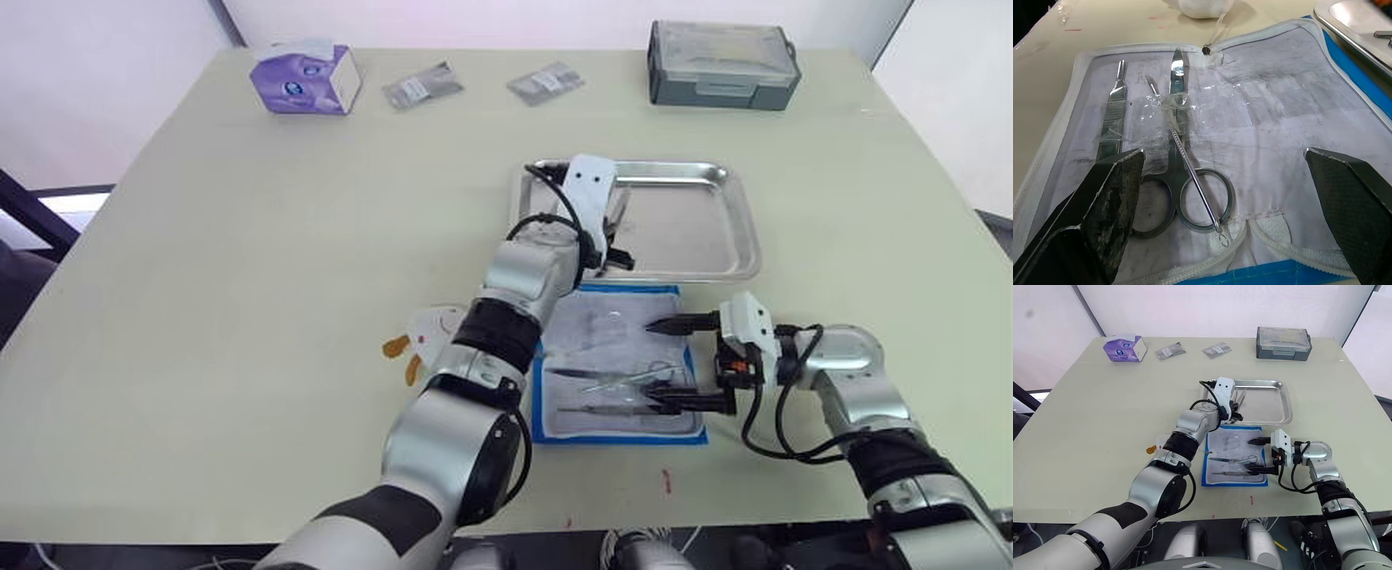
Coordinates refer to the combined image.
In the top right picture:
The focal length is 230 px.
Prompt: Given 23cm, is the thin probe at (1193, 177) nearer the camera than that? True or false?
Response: true

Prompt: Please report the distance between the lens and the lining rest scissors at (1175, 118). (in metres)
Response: 0.124m

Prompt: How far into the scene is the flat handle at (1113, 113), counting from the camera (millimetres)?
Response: 131mm

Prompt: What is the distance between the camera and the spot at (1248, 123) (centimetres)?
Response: 11.7cm

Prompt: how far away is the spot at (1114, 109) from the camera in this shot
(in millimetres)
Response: 134mm

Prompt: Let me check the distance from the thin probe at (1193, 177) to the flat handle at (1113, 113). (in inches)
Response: 2.6in

